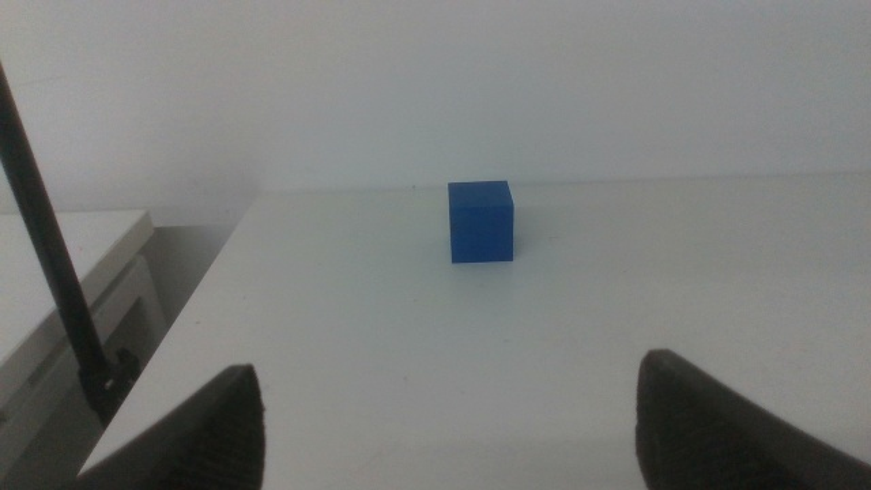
Measure the gap from the fingertips to the thin black rod at (55, 259). Tell me briefly.
Looks like 44.6 centimetres.
